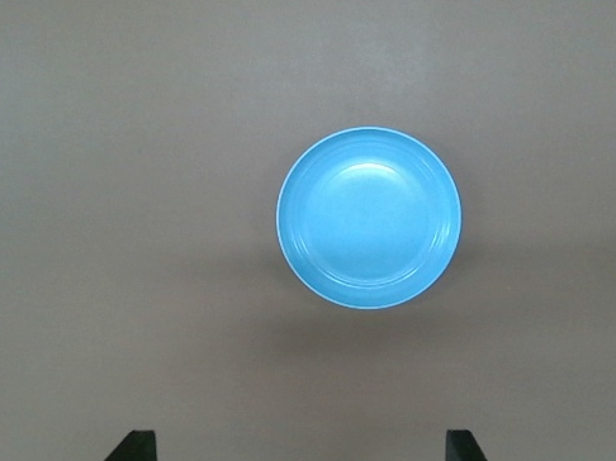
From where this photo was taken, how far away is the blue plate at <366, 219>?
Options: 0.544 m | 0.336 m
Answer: 0.544 m
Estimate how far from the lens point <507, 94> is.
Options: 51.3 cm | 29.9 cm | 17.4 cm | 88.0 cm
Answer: 51.3 cm
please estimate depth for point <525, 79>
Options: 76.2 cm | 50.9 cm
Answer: 50.9 cm
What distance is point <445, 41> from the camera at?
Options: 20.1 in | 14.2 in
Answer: 20.1 in
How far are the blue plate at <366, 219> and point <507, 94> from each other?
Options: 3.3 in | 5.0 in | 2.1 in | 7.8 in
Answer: 7.8 in
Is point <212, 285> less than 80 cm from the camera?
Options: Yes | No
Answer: Yes
